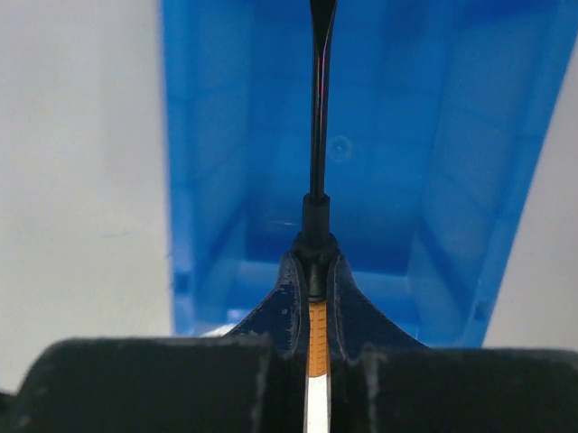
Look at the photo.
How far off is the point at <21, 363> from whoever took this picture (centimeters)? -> 36.7 centimeters
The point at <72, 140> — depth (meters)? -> 0.279 meters
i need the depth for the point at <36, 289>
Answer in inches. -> 13.1 inches
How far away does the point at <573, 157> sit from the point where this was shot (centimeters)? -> 25.1 centimeters
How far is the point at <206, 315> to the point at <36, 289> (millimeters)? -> 195 millimeters
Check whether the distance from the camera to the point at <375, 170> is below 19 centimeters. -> nope
